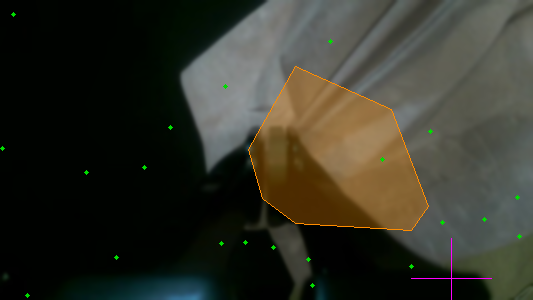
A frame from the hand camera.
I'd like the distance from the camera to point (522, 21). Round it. 10 cm
